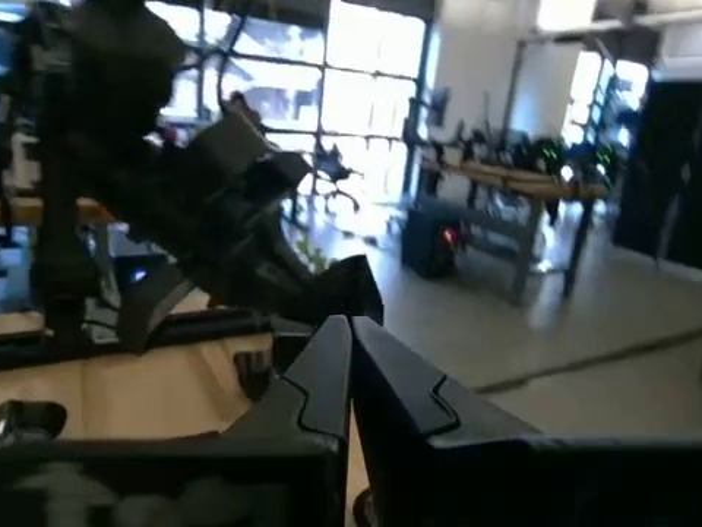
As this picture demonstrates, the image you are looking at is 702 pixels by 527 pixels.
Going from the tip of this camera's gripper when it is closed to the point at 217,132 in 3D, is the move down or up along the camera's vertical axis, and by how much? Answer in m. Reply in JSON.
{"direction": "up", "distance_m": 0.093}

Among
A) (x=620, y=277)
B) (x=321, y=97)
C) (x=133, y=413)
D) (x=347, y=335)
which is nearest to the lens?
(x=347, y=335)

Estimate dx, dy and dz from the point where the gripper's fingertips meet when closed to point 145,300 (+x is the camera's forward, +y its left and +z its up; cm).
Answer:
(13.3, 11.0, -0.2)

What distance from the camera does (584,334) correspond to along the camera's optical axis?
120.67 inches

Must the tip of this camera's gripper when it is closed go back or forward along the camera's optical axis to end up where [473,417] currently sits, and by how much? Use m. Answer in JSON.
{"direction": "back", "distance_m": 0.044}

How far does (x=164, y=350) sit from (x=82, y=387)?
131mm

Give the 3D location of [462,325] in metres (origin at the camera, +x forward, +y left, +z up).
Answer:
(3.015, -0.685, -0.384)

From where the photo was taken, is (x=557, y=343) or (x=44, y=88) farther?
(x=557, y=343)

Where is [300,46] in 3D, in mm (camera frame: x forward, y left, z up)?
(4644, 502, 2136)

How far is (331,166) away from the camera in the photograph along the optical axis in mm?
5135

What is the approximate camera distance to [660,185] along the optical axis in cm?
453.5

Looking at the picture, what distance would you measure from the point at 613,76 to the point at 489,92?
44.93 inches

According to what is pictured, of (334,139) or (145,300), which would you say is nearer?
(145,300)

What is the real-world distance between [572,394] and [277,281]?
2.437 metres

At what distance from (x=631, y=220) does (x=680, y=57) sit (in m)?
1.497

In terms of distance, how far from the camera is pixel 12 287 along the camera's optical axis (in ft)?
8.660

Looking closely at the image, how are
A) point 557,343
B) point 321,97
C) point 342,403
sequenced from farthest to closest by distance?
point 321,97 > point 557,343 > point 342,403

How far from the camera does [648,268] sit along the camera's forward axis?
4696 millimetres

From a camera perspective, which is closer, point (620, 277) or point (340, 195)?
point (620, 277)

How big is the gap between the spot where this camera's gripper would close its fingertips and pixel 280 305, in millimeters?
209

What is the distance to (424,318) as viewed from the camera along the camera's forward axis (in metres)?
3.051

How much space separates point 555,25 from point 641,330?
322.9cm

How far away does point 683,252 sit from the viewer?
175.59 inches

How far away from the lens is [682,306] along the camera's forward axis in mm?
3782

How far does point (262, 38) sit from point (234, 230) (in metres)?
4.745

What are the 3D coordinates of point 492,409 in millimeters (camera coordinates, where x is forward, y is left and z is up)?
(69, -20, -21)

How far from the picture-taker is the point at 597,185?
371.7 centimetres
